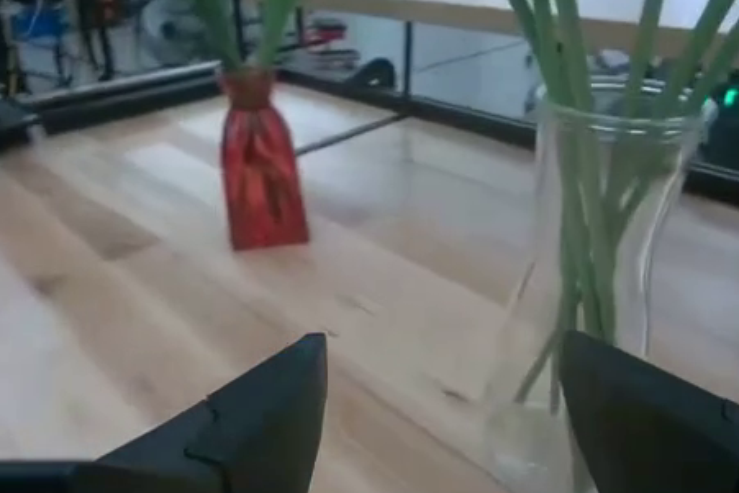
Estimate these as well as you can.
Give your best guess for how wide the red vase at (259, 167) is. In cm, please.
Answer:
4.5cm
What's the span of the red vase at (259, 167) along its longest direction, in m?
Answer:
0.109m
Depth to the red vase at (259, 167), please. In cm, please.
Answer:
32.5cm
